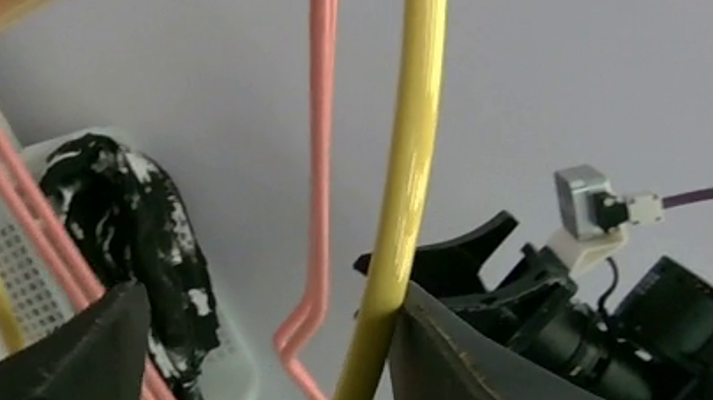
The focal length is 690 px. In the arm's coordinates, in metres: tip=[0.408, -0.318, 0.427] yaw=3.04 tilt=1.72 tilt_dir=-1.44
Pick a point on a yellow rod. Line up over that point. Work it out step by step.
Yellow rod: pixel (366, 360)
Spot straight below the gripper: below the picture
Offset right in the picture ≈ 0.008 m
Offset up in the picture ≈ -0.021 m (as if seen from straight overhead; perspective puts the point's pixel above the landing spot)
Picture right, in the arm's axes = (cos(yaw), sin(yaw)) = (cos(3.04), sin(3.04)) = (-0.995, 0.101)
Picture up, in the arm's axes = (-sin(yaw), cos(yaw)) = (-0.101, -0.995)
Move = offset right × picture right + offset up × picture up = 0.008 × (-0.995, 0.101) + (-0.021) × (-0.101, -0.995) = (-0.006, 0.022) m
Goal = tip + move = (0.408, -0.318) + (-0.006, 0.022) = (0.402, -0.296) m
Distance to move = √((-0.006)² + 0.022²) = 0.023 m
Lined up already (within 0.02 m)? 0.023 ≥ 0.02, so no
